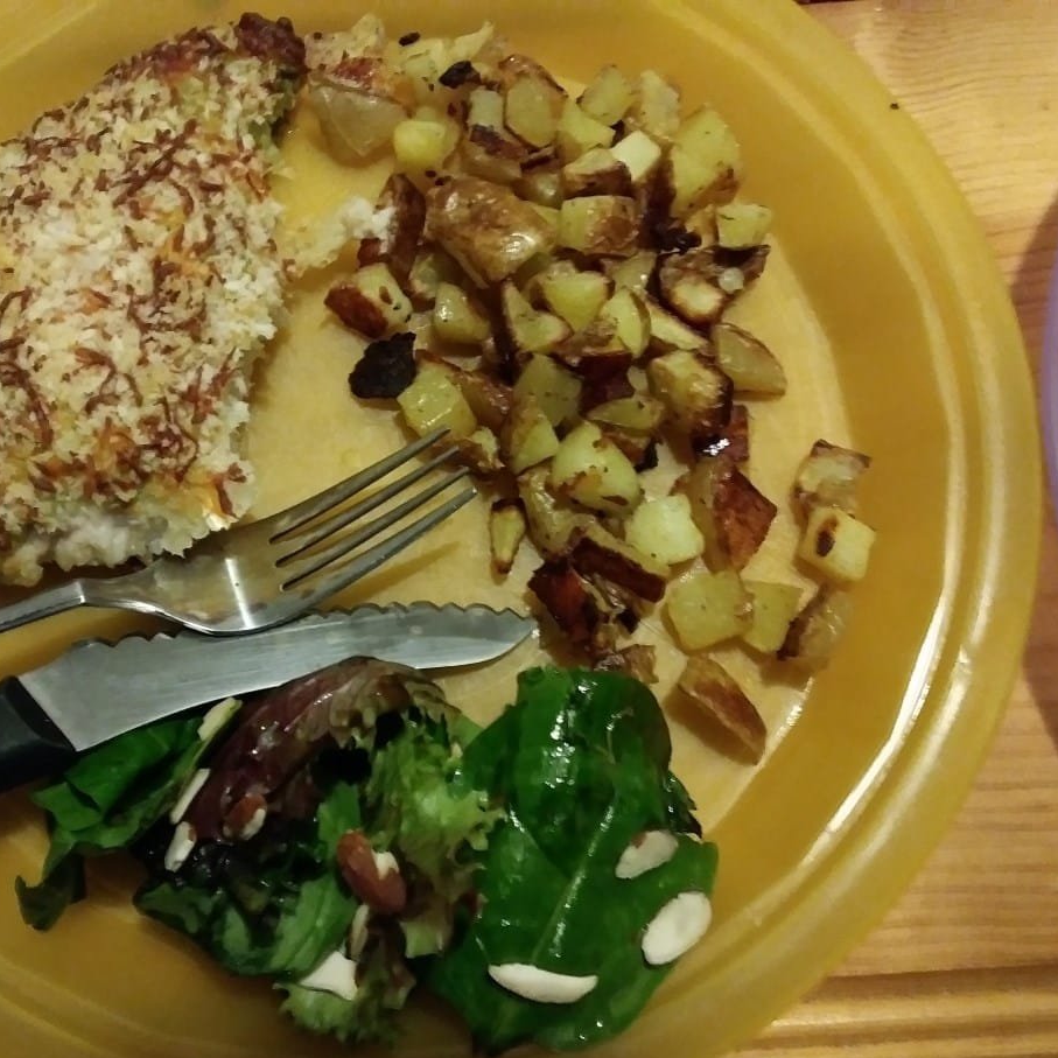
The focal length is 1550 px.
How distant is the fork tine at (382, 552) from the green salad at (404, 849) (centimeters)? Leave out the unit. 6.2
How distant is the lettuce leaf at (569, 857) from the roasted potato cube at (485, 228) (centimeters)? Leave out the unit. 13.0
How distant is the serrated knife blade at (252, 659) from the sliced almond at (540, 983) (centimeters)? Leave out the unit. 8.1
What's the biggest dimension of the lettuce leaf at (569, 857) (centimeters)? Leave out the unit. 6.8
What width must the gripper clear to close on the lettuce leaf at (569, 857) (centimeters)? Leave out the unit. 4.1
